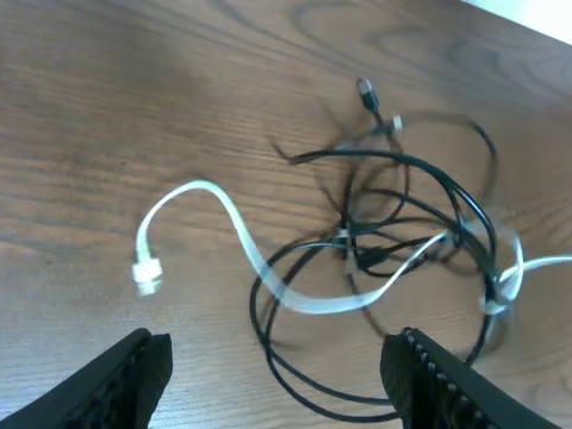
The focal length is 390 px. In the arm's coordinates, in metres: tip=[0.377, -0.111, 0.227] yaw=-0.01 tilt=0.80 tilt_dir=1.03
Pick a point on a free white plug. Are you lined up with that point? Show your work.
Free white plug: pixel (148, 275)
Spot straight below the gripper: (136, 312)
Gap right in the image ~ 0.007 m
Gap up in the image ~ 0.028 m
Image right, in the arm's axes = (cos(yaw), sin(yaw)) = (cos(-0.01), sin(-0.01)) = (1.000, -0.010)
Image up, in the arm's axes = (-sin(yaw), cos(yaw)) = (0.010, 1.000)
Move = gap right * image right + gap up * image up = 0.007 * (1.000, -0.010) + 0.028 * (0.010, 1.000) = (0.007, 0.028) m
New position = tip + move = (0.377, -0.111) + (0.007, 0.028) = (0.384, -0.083) m
Distance to move = sqrt(0.007**2 + 0.028**2) = 0.029 m
Lined up (within 0.02 m)? 0.029 >= 0.02, so no
